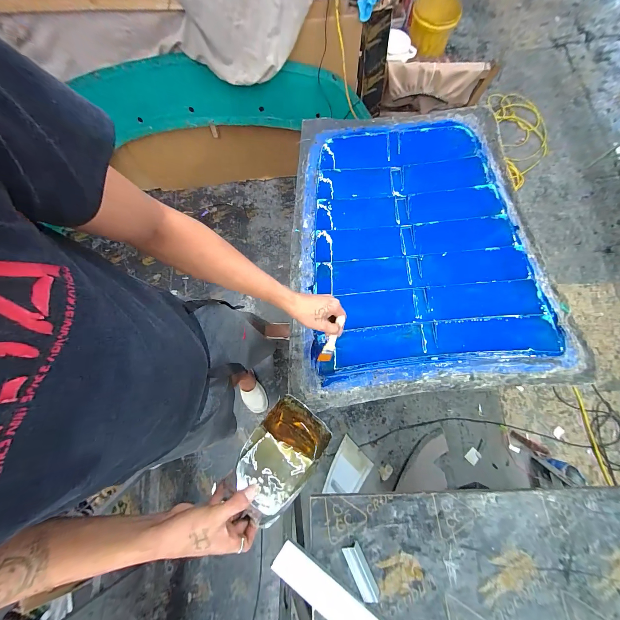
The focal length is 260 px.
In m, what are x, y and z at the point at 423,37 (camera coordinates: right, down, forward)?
(0.668, -1.610, 1.549)

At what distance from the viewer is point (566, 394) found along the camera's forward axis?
4.410 feet

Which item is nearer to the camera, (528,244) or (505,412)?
(528,244)

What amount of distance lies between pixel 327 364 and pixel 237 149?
1367 mm

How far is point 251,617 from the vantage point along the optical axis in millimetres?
1088

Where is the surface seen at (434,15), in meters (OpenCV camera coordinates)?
(0.725, -1.713, 1.525)

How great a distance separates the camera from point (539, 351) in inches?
23.85

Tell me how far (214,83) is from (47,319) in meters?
1.33

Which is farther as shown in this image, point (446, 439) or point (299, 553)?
point (446, 439)

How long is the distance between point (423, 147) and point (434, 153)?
36 millimetres

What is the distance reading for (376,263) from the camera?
68.7 centimetres

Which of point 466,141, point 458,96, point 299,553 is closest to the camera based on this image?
point 299,553

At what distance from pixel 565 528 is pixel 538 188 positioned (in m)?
1.85

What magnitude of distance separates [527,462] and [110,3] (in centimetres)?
248.5

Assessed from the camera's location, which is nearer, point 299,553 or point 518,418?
point 299,553

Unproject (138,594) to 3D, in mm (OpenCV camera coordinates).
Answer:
(-743, 1230, 1134)

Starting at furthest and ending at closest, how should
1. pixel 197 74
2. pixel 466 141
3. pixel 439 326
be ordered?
pixel 197 74, pixel 466 141, pixel 439 326

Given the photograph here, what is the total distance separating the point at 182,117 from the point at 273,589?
2137mm

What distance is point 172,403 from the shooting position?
0.32 meters

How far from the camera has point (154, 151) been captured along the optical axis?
1.40m

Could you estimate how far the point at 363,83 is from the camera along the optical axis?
1189mm

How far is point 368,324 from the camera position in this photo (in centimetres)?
65.8

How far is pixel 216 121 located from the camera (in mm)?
1229
